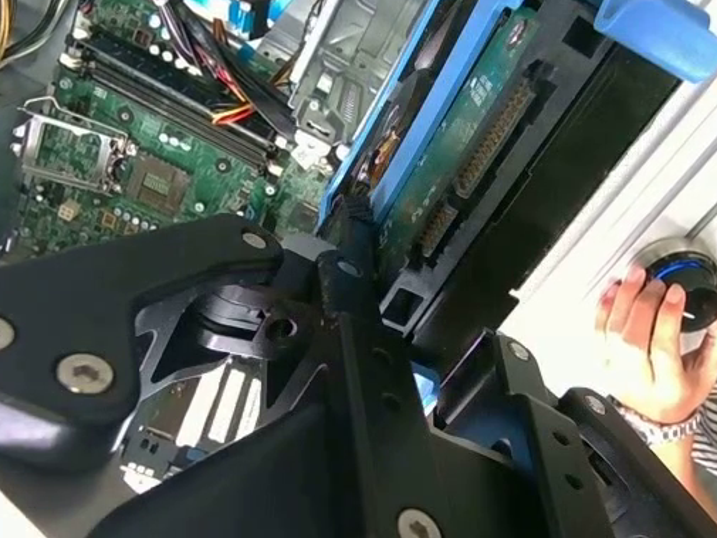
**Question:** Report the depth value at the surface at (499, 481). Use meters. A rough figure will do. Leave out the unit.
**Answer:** 0.08

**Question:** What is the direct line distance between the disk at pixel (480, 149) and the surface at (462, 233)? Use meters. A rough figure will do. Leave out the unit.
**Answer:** 0.02

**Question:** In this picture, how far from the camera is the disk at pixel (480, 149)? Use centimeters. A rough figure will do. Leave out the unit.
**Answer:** 12

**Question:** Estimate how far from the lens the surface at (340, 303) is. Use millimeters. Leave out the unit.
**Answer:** 108

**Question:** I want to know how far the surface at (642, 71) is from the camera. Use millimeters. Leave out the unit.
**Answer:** 105

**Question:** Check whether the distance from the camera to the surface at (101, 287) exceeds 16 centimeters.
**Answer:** no

